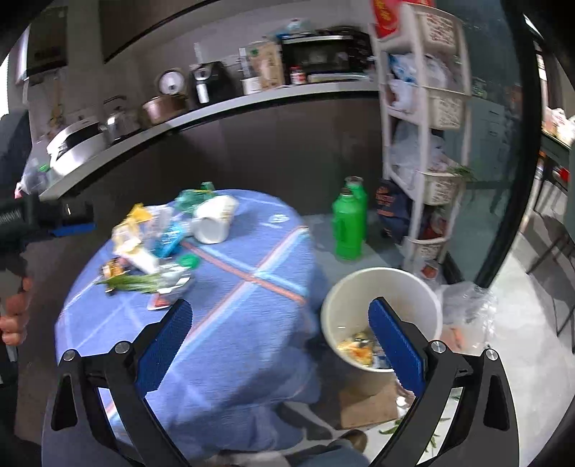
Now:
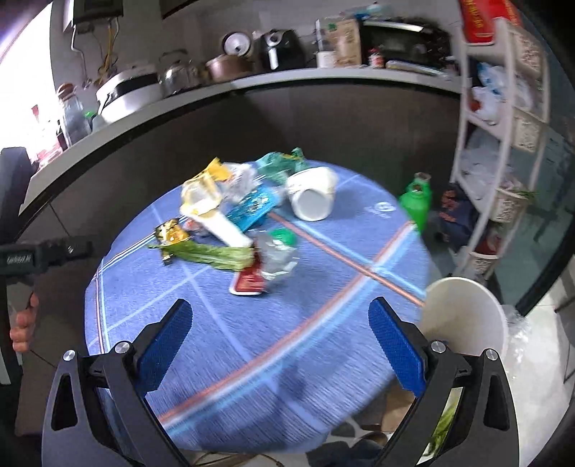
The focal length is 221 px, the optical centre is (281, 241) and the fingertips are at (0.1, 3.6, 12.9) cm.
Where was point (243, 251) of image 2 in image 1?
[156, 276]
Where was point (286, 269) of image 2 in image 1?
[179, 284]
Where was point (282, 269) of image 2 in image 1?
[176, 285]
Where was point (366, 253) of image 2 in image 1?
[252, 262]
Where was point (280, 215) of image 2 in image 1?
[191, 243]
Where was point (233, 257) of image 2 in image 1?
[150, 282]
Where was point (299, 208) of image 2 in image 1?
[202, 235]
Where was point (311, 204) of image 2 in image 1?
[210, 230]
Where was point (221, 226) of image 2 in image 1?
[143, 259]
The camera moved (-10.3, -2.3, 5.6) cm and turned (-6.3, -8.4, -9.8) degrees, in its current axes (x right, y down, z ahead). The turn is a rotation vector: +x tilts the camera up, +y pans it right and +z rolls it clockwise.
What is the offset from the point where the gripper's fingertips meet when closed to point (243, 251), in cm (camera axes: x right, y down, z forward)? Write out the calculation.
Match in image 1: (156, 276)
Lens distortion: too large to triangulate
Depth by eye ≈ 27.0 cm
Right of the camera = (x - centre x) × depth / focal length = (243 - 281) × 27.0 / 221 = -4.6 cm
Down from the camera = (y - centre y) × depth / focal length = (251 - 241) × 27.0 / 221 = 1.2 cm
Offset = (right, down, depth) - fingertips = (-4.6, 1.2, 27.0) - (0.1, 3.6, 12.9) = (-4.7, -2.4, 14.1) cm
Would the fingertips close on that exact spot? no
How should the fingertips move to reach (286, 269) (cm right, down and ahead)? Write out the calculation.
Match in image 1: (179, 284)
Lens distortion: too large to triangulate
Depth by eye ≈ 22.2 cm
Right of the camera = (x - centre x) × depth / focal length = (286 - 281) × 22.2 / 221 = 0.5 cm
Down from the camera = (y - centre y) × depth / focal length = (269 - 241) × 22.2 / 221 = 2.8 cm
Offset = (right, down, depth) - fingertips = (0.5, 2.8, 22.2) - (0.1, 3.6, 12.9) = (0.4, -0.8, 9.3) cm
Would the fingertips close on that exact spot? no
